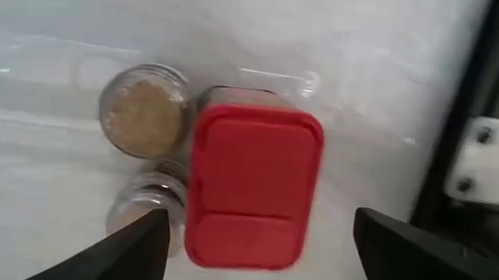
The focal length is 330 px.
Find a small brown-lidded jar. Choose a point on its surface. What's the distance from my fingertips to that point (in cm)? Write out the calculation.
Where the fingertips would meet: at (267, 221), depth ~ 10.9 cm
Small brown-lidded jar: at (146, 110), depth ~ 14.2 cm
Ahead = object depth - fingertip depth = 14.2 - 10.9 = 3.3 cm
Right of the fingertips ~ -4.9 cm
Down from the fingertips ~ -4.2 cm
Straight-line distance = sqrt(ahead**2 + right**2 + down**2) = sqrt(3.3**2 + (-4.9)**2 + (-4.2)**2) = 7.2 cm
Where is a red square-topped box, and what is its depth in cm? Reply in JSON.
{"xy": [259, 143], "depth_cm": 11.5}
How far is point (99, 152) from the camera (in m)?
0.198
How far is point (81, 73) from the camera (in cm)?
18.4
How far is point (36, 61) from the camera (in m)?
0.180
